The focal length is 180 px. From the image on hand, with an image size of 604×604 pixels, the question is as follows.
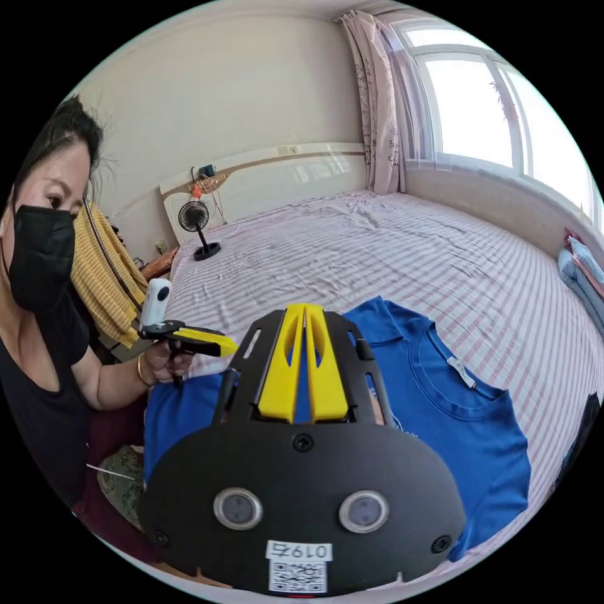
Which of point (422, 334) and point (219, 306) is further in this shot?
point (219, 306)

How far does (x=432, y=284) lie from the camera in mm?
462

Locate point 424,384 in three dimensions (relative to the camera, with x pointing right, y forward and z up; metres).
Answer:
(0.226, 0.262, -0.145)

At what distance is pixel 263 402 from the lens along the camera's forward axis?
61mm

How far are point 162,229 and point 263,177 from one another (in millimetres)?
1066

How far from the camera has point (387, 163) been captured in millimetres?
1335

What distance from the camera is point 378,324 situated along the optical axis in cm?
38.1

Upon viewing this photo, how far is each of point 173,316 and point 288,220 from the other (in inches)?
39.87

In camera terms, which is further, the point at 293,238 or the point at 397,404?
the point at 293,238

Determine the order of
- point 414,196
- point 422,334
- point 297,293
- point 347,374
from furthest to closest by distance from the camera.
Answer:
point 414,196 > point 297,293 > point 422,334 > point 347,374

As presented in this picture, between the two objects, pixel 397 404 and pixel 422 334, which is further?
pixel 422 334

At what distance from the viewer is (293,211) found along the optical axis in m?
1.360

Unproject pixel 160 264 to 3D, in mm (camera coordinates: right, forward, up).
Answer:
(-1084, 1052, 313)

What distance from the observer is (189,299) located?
0.651 m

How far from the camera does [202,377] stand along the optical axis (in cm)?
36.1

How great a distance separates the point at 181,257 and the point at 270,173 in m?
1.055

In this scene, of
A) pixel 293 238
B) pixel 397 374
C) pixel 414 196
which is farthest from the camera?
pixel 414 196

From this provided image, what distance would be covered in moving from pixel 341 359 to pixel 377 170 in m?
2.164

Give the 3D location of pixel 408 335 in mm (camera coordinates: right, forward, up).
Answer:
(236, 349, -65)

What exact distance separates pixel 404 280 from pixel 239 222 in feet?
4.472

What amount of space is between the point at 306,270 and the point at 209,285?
43.1 centimetres

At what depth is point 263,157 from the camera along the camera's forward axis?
122.0cm

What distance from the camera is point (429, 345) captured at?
1.044 feet
